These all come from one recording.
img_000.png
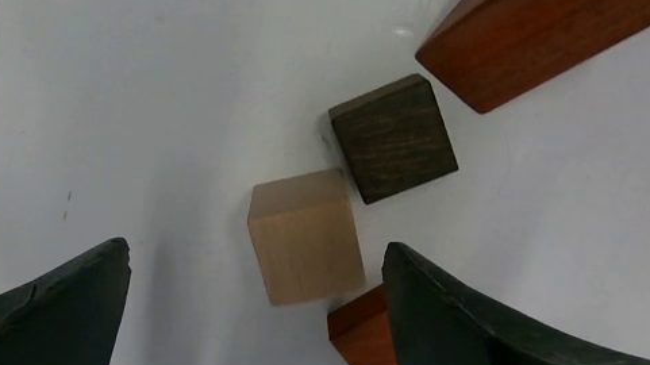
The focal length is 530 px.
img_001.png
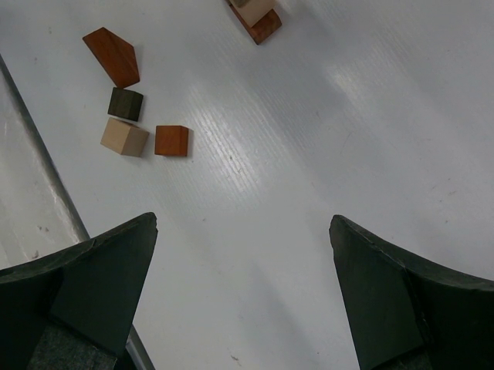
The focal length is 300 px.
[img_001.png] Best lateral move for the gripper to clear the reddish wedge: right.
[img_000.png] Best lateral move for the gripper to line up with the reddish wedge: right.
